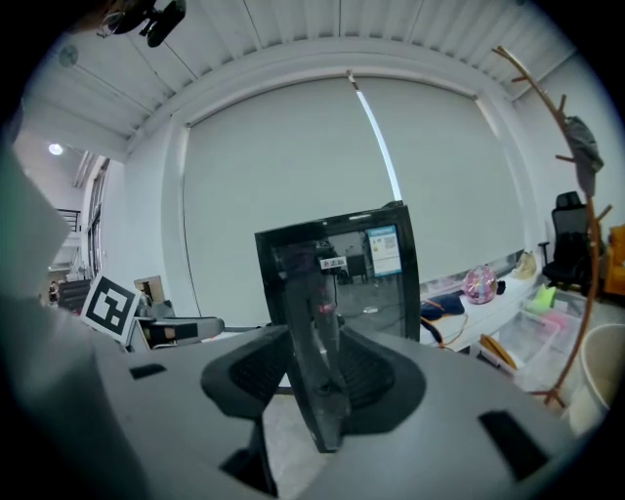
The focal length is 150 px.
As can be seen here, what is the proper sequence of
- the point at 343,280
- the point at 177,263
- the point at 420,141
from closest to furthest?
the point at 343,280 < the point at 420,141 < the point at 177,263

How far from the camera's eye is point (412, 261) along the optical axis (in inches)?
12.16

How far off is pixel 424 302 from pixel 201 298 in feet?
5.823

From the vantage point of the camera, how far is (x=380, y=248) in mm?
318

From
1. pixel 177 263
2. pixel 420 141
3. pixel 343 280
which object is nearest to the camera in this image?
pixel 343 280

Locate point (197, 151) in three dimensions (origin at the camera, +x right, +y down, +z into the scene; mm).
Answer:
(-1109, -959, 1024)

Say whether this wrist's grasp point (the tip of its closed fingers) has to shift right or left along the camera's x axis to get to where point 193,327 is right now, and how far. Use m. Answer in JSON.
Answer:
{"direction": "left", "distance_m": 0.155}

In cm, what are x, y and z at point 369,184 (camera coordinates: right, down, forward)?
(37.3, -45.7, 90.1)

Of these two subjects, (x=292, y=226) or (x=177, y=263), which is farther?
(x=177, y=263)

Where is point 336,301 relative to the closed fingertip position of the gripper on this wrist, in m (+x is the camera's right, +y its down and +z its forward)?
(0.060, 0.063, 0.229)

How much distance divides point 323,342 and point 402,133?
1420mm

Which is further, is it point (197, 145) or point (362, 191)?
point (197, 145)

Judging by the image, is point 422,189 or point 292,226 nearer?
point 292,226

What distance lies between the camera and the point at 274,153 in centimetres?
95.4

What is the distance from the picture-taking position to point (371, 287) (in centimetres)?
32.5

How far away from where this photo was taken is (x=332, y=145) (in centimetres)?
91.2

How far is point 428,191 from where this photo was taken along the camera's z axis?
2.810ft

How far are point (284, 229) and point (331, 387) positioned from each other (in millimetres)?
474

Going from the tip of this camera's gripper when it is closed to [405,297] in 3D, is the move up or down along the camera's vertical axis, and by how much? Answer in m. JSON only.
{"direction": "down", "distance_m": 0.056}

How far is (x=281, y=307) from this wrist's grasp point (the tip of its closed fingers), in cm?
27.1

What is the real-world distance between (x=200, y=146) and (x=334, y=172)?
4.302ft

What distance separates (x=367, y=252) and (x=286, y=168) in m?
0.920

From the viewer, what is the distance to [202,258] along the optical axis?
1049mm

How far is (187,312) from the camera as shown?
968 mm

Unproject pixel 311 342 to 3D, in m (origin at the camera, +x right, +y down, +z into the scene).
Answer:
(-0.007, 0.235, 0.348)

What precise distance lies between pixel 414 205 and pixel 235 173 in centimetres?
133.9

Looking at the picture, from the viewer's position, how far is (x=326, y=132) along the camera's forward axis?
0.911 meters
